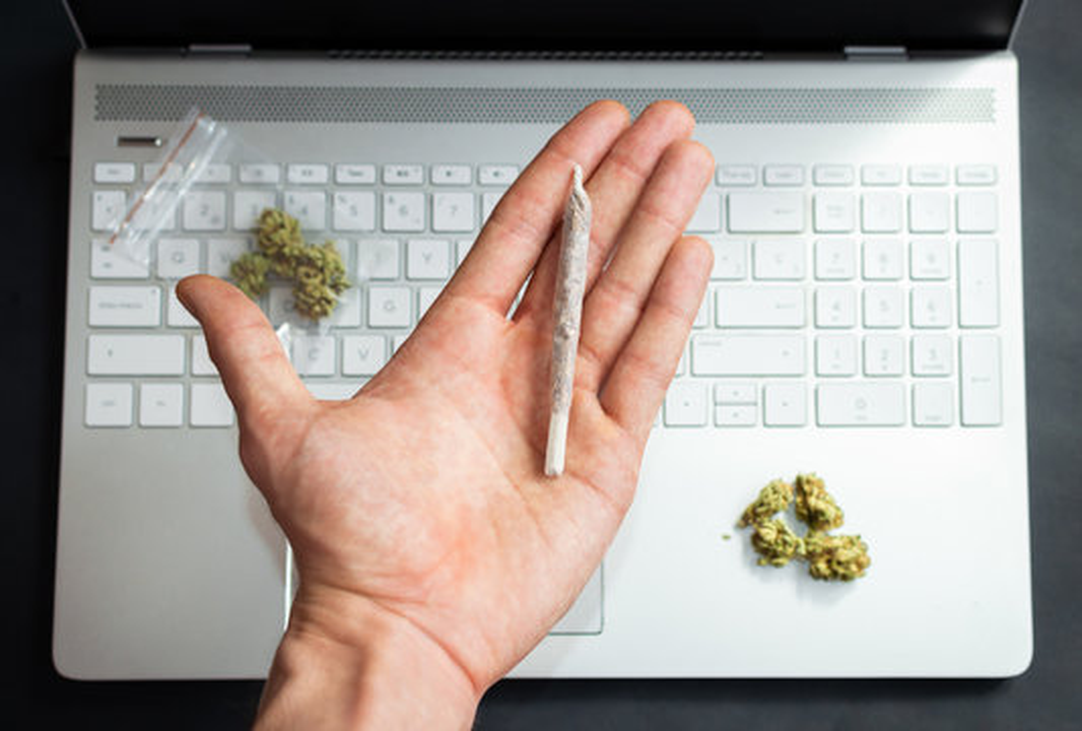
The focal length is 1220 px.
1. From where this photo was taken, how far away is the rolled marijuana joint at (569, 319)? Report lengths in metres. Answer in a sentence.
The depth of the rolled marijuana joint at (569, 319) is 0.381 metres.
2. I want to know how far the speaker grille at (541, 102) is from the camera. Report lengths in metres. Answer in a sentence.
In this image, the depth of the speaker grille at (541, 102) is roughly 0.468 metres.
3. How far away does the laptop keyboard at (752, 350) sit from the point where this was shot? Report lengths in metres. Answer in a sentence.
Looking through the camera, the laptop keyboard at (752, 350) is about 0.459 metres away.
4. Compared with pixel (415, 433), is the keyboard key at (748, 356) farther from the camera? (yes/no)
yes
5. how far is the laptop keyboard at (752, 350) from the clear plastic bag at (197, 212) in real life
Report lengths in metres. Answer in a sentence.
The Euclidean distance from the clear plastic bag at (197, 212) to the laptop keyboard at (752, 350) measures 0.216 metres.
